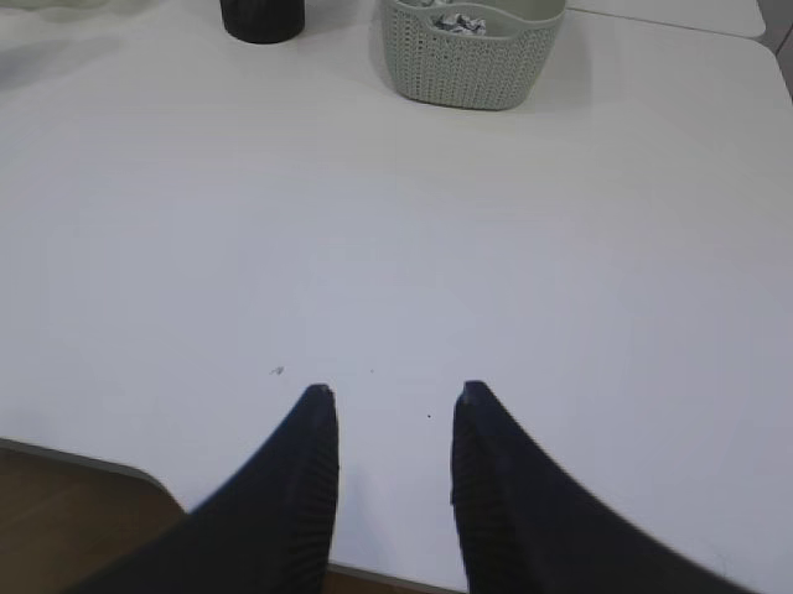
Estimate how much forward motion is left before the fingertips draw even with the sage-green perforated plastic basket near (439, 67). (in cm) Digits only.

42.5

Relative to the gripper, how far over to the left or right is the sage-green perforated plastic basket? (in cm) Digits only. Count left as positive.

-4.7

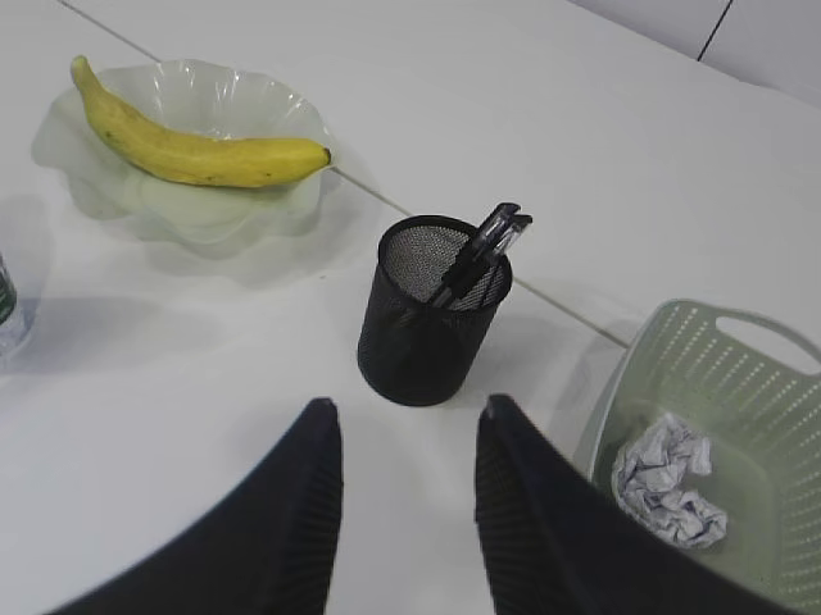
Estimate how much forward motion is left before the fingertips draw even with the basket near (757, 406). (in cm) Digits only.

24.8

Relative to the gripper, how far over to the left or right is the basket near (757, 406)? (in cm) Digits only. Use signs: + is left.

-24.0

